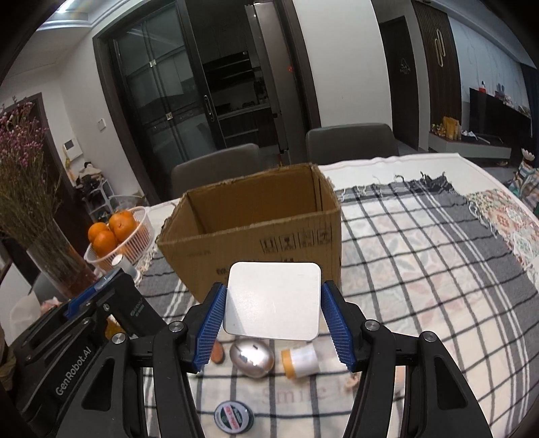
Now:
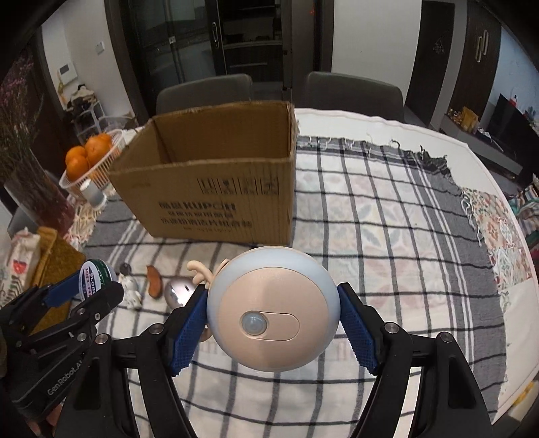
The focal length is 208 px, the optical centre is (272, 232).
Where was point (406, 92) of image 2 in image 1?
[392, 125]
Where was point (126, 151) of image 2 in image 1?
[170, 223]
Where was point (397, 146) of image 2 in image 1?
[401, 179]
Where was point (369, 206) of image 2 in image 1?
[395, 239]
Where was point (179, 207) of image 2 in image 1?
hidden
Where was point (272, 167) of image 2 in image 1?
[327, 218]
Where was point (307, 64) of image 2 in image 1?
[298, 122]
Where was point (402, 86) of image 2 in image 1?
[387, 121]
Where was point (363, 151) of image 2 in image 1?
[375, 193]
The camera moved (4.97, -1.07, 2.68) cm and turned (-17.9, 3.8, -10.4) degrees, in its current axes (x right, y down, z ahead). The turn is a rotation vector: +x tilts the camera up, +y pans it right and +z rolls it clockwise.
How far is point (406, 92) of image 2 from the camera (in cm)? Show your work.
Same point in image 1: (392, 125)
Lens distortion: too large to triangulate
Estimated depth ≈ 101.3 cm
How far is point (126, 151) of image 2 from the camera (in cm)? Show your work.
Same point in image 1: (170, 223)
Lens distortion: too large to triangulate
Estimated depth ≈ 22.2 cm
